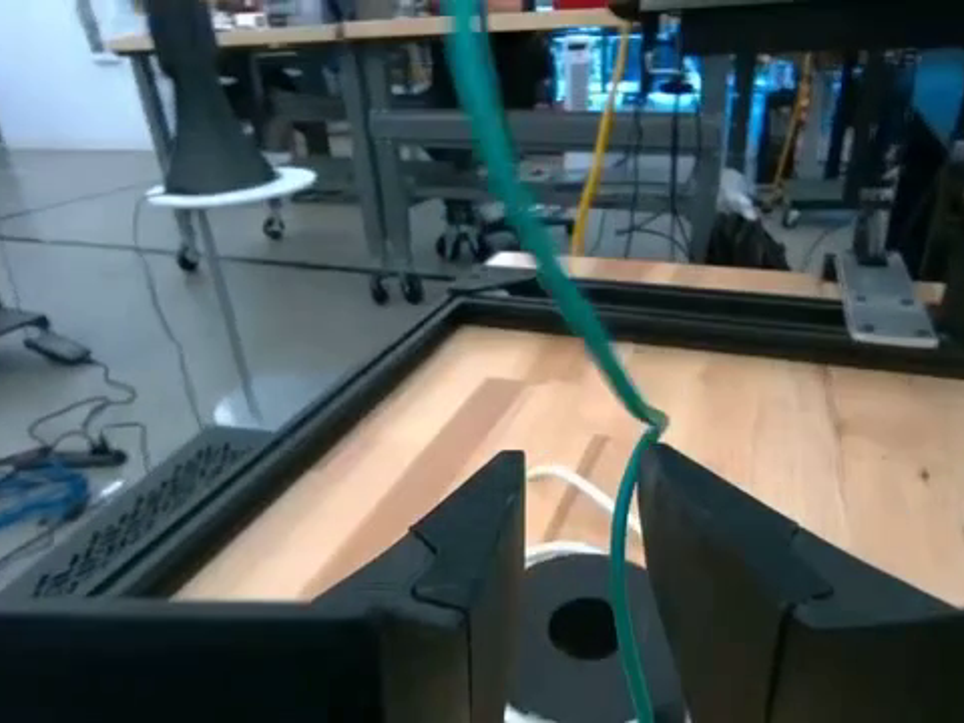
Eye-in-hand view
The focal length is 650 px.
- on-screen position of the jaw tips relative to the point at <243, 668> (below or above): above
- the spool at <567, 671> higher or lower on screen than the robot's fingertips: lower
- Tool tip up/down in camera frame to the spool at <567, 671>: down
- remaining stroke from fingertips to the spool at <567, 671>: 0.059 m
